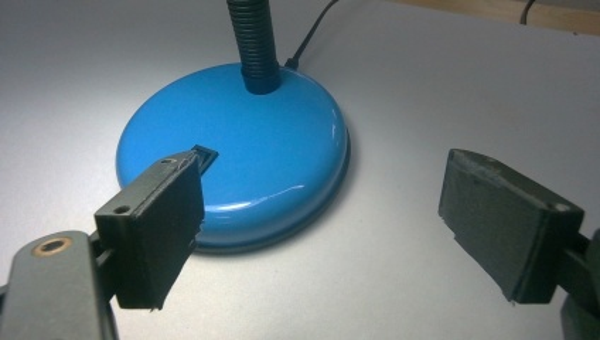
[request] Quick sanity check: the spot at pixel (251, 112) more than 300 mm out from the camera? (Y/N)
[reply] N
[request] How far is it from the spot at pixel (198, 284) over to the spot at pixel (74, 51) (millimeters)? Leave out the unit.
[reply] 272
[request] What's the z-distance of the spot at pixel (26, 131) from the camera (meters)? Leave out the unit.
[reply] 0.223
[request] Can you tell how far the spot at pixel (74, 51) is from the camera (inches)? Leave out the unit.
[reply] 11.4
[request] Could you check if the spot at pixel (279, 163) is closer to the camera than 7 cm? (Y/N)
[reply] N
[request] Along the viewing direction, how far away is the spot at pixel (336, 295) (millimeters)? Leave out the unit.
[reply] 144
